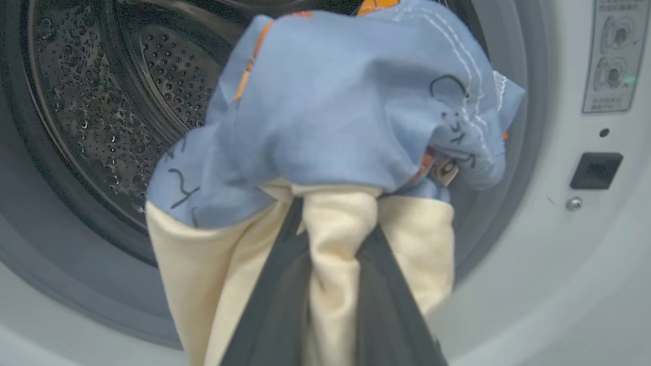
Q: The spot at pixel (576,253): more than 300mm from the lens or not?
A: no
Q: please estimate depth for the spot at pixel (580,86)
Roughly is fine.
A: about 149mm
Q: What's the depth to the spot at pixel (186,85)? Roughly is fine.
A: about 534mm
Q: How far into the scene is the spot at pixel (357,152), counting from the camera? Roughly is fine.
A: about 79mm
